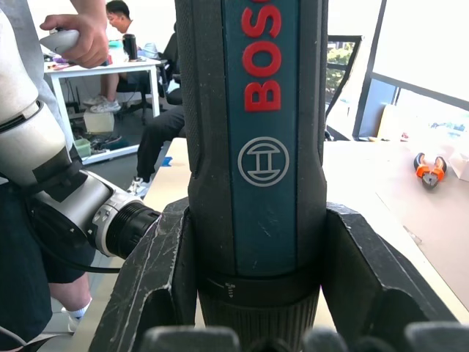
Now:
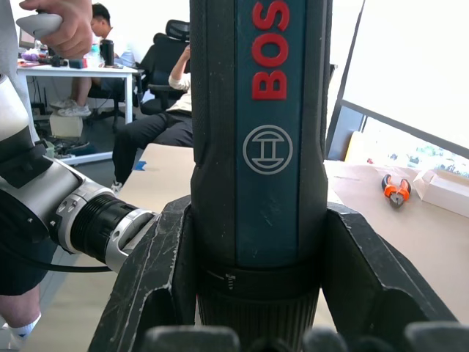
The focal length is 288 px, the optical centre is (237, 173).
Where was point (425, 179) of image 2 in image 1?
[464, 155]
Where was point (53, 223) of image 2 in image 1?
[90, 231]
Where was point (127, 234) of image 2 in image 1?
hidden
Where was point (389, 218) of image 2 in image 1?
[421, 200]
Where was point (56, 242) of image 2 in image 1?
[94, 247]
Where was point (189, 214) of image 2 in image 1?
on the gripper
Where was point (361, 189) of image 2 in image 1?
[391, 171]
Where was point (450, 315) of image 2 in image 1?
on the gripper
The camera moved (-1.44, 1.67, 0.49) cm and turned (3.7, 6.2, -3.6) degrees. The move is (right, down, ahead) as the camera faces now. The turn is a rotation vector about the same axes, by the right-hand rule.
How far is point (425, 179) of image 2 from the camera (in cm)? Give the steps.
In image 1: (464, 155)
Lens distortion: small
With the camera's turn undone = (464, 155) rotated by (-3.7, -6.2, 3.6) degrees = (417, 187)
Disparity in x = 417 - 425 = -8 px, too small to triangulate
Depth by eye ≈ 58.4 cm
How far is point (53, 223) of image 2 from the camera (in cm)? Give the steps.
In image 1: (90, 231)
Lens distortion: too large to triangulate
Depth by eye ≈ 24.2 cm
